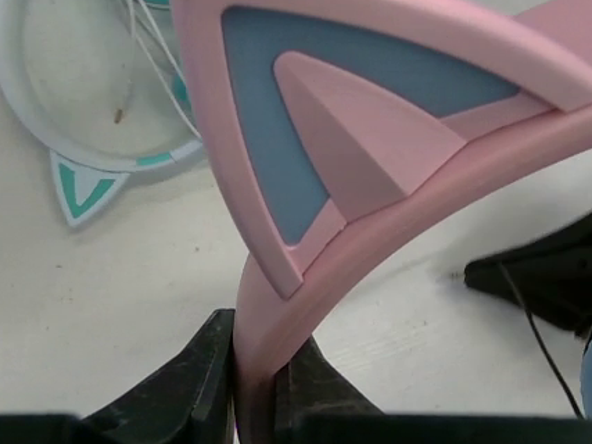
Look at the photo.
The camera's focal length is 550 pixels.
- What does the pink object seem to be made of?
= Smooth, hard plastic
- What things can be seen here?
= A pink band with a cat-ear shape, a white and teal band with a pointed ear, some pale cords, a black pointed object, a thin dark cord, a pale surface and dark gripper fingers.
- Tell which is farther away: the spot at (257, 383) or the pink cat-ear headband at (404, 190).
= spot at (257, 383)
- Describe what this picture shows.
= A dark gripper holds a curved pink band with a pointed, cat-ear-shaped piece above a pale, speckled surface, where a white and teal band with a similar ear lies at the upper left and a black pointed object with a thin cord is at the right.
